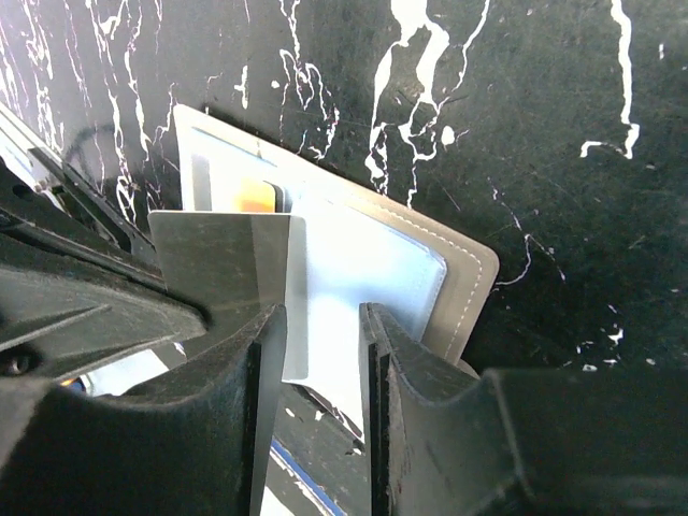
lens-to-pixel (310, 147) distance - 152mm.
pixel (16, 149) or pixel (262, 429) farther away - Pixel (16, 149).
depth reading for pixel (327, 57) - 133mm.
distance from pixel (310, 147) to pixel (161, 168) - 125mm.
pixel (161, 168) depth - 238mm.
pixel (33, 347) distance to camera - 164mm.
